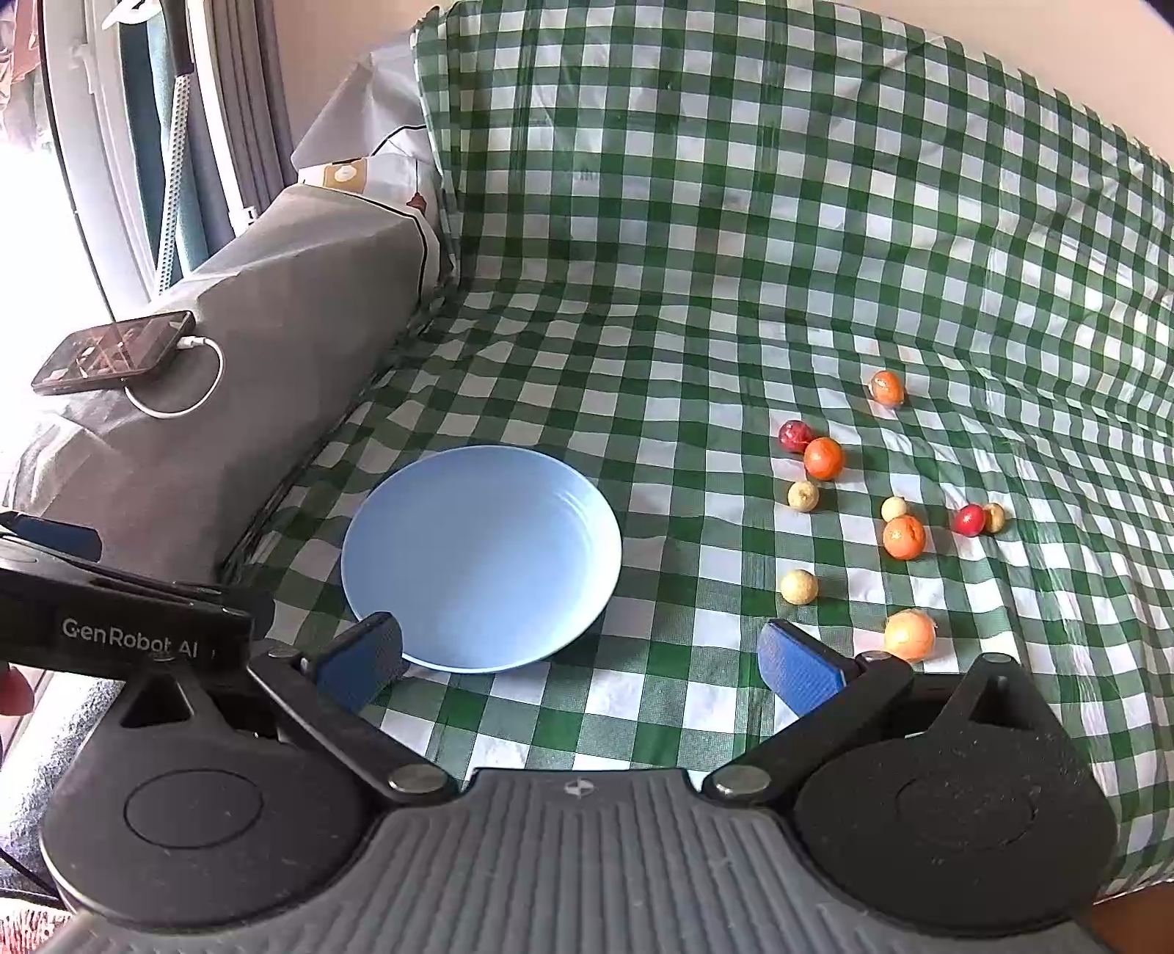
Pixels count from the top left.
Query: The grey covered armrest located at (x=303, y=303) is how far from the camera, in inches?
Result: 16.0 in or so.
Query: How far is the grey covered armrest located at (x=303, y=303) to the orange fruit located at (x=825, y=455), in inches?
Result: Roughly 18.5 in.
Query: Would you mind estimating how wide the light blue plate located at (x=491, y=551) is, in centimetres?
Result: Something like 19.4 cm.
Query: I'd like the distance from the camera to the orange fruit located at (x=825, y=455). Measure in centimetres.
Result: I'd estimate 44.2 cm.
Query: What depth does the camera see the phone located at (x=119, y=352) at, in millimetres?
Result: 289 mm, roughly.
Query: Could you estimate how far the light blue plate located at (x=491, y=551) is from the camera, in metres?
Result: About 0.391 m from the camera.
